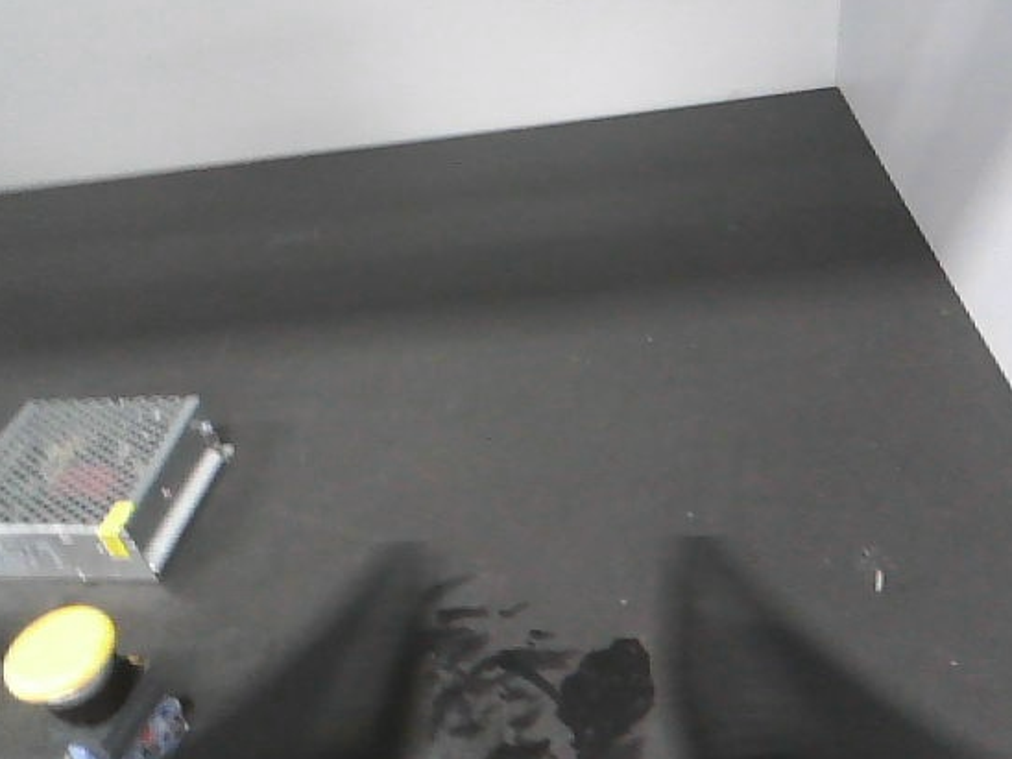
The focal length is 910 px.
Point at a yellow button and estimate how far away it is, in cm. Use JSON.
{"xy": [60, 658], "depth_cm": 34.2}
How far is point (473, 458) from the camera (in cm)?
50.3
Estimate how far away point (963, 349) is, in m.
0.515
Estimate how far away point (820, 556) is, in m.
0.419
